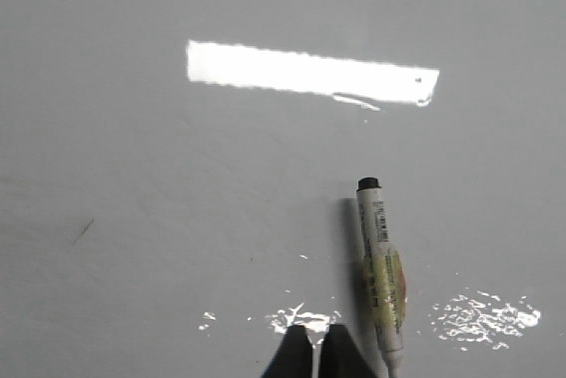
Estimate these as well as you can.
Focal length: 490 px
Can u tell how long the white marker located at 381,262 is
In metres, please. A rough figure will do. Maybe 0.11 metres.
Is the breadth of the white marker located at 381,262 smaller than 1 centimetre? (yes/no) No
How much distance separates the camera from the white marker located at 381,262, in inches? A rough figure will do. The camera is 12 inches from the white marker located at 381,262.
